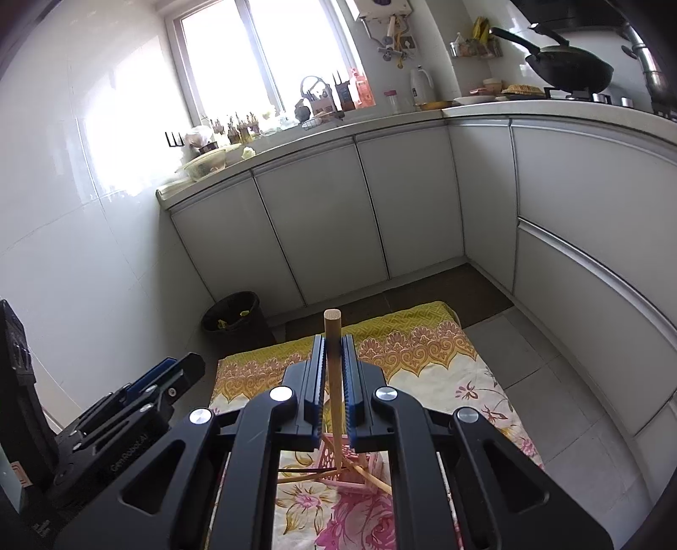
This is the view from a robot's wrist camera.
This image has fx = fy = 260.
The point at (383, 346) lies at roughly 55.5cm from the camera.
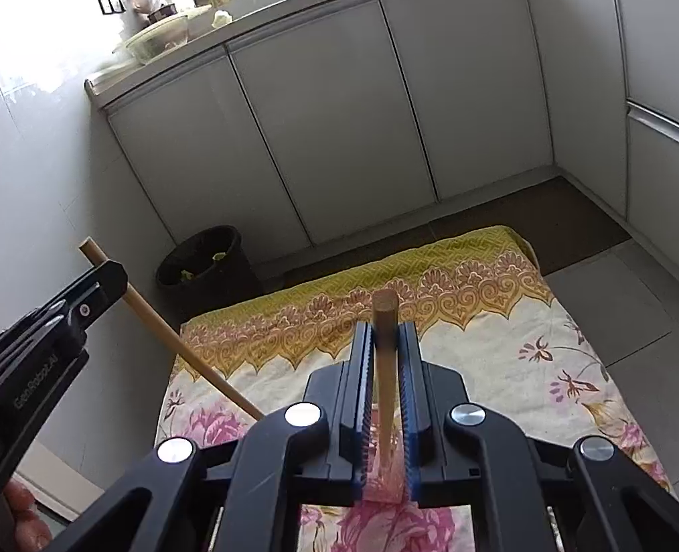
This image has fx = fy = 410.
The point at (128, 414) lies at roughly 76.6cm from the camera.
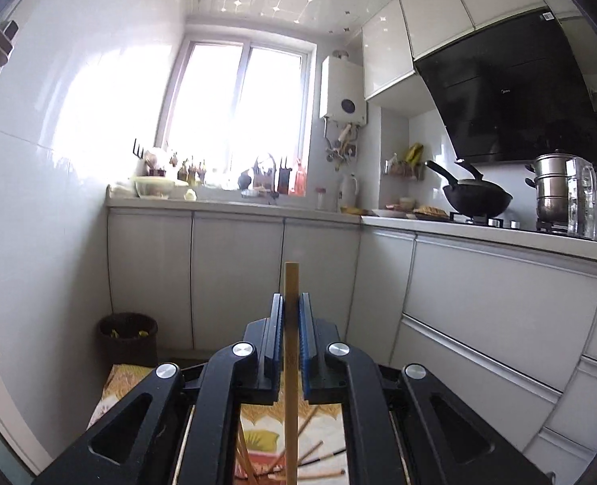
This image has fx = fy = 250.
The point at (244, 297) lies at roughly 106.3cm from the camera.
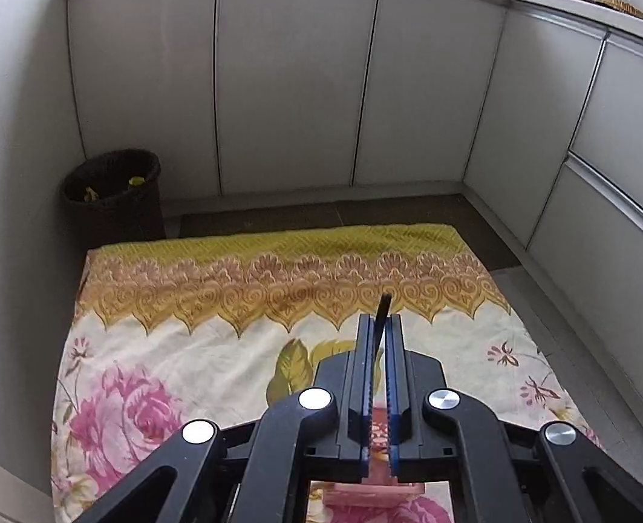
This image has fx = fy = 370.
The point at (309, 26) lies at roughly 77.7cm from the camera.
